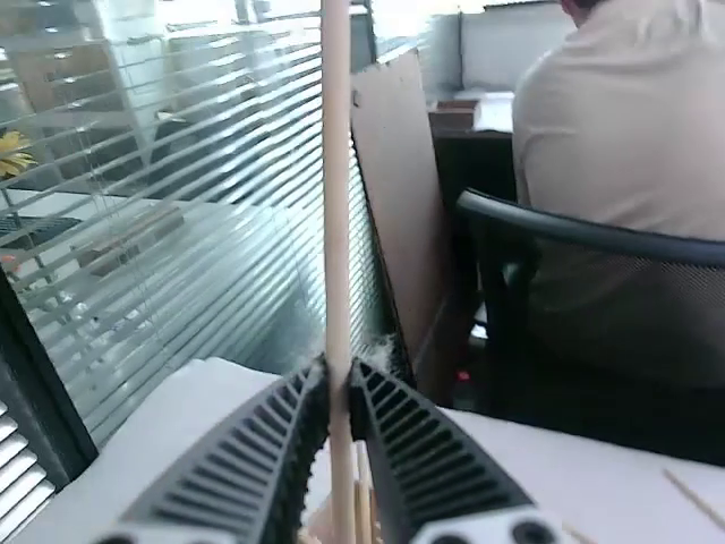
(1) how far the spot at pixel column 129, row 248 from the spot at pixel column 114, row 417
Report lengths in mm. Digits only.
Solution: 197
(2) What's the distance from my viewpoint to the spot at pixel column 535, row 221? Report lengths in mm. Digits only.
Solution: 556
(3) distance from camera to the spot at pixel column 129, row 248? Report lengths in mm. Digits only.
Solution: 613
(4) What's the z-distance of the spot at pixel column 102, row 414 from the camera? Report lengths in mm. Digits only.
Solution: 584
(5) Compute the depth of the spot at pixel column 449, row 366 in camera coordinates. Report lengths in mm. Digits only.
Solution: 1600
